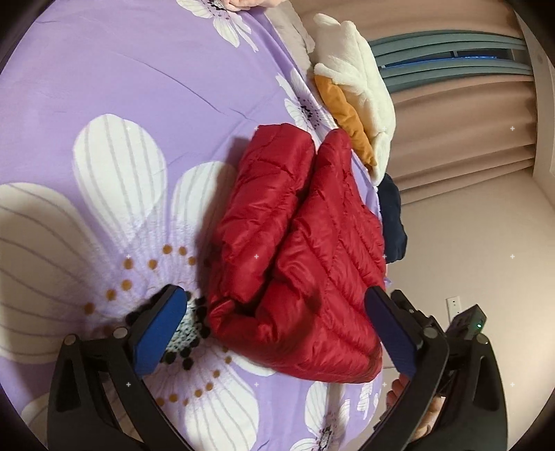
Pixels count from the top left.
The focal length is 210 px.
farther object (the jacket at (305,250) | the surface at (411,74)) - the surface at (411,74)
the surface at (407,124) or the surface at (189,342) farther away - the surface at (407,124)
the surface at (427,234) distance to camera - 51.3 in
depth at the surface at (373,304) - 3.8 in
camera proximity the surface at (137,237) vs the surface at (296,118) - the surface at (137,237)
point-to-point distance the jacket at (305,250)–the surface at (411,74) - 63.4 in
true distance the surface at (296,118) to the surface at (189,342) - 16.4 in
